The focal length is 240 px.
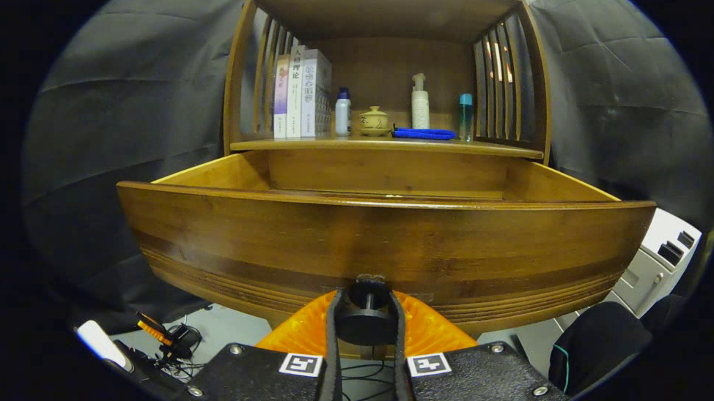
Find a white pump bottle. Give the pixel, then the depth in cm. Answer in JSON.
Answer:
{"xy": [421, 105], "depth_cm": 54.4}

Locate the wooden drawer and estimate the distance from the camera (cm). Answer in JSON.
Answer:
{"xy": [382, 244], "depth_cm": 14.1}

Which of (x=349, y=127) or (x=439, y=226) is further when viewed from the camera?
(x=349, y=127)

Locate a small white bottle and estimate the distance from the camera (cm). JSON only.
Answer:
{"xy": [342, 113], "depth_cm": 54.0}

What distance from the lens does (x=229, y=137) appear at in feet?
1.190

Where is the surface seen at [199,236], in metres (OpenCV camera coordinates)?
(-0.129, 0.035, 0.164)

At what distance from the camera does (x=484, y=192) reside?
429 millimetres

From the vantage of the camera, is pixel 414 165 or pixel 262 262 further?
pixel 414 165

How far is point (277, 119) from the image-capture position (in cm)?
51.3

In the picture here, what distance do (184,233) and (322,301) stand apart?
0.139 metres

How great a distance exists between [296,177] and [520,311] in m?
0.443

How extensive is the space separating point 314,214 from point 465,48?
0.756 m

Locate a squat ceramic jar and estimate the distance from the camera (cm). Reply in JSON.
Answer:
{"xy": [373, 120], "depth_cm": 53.9}

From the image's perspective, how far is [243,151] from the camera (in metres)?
0.384

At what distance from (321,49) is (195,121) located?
1.997 ft

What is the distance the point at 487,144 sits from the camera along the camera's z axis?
0.389 metres

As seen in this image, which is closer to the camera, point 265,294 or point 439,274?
point 439,274

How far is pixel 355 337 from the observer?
12.1 cm

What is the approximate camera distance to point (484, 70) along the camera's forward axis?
1.563ft

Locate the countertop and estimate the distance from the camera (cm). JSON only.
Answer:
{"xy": [491, 148], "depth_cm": 32.7}

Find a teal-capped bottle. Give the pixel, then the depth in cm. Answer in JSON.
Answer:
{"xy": [465, 115], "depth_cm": 53.7}

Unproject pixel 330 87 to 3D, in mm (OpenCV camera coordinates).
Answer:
(-79, -377, 625)

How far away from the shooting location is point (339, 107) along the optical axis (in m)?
0.534
